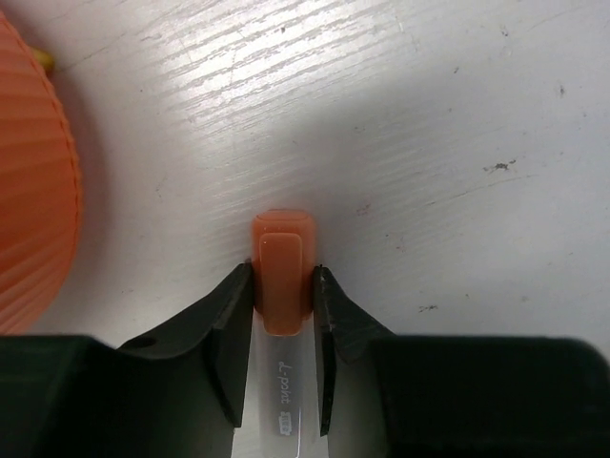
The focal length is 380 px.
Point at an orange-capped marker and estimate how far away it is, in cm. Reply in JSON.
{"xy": [282, 233], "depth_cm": 12.5}
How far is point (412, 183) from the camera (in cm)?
13.8
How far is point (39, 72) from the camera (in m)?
0.11
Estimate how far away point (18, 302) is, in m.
0.10
